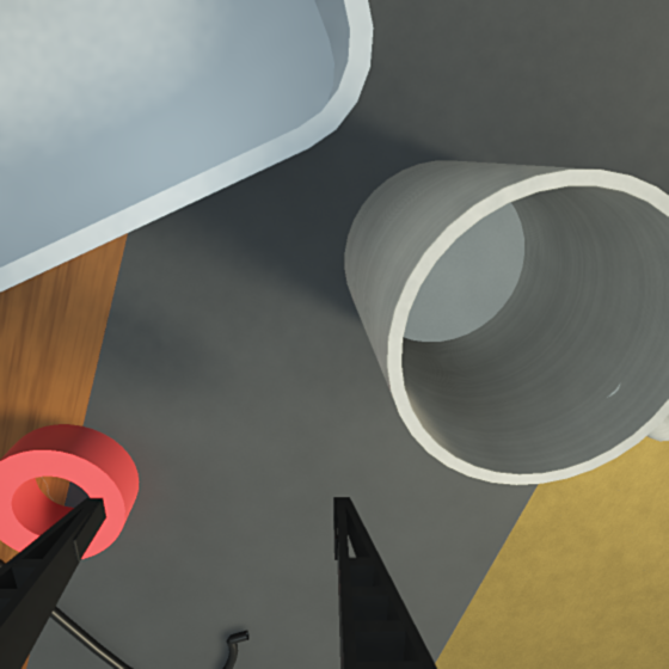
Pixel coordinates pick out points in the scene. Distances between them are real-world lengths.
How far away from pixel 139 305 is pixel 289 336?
60 millimetres

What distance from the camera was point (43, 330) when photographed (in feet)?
0.618

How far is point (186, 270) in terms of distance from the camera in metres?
0.185

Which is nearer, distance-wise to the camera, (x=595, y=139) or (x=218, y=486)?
(x=595, y=139)

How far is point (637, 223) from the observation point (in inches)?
4.41

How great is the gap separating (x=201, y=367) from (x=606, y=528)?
5.469 feet

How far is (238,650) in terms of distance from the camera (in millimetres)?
260

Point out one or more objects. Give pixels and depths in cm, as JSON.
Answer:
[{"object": "mug", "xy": [517, 313], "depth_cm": 18.5}]

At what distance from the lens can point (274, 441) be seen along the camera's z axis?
0.215 m

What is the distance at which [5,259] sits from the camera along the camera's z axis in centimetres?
17.5

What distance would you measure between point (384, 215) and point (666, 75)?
12.4cm

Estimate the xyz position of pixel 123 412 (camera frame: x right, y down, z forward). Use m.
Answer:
(-0.090, 0.033, 0.204)

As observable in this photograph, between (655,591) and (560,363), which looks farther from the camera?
(655,591)

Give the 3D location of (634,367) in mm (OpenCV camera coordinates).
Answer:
(79, 9, 125)

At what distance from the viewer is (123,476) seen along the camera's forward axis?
7.94 inches

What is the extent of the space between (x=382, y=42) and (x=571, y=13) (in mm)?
66

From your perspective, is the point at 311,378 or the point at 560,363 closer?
the point at 560,363

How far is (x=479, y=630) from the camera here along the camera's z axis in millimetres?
1595
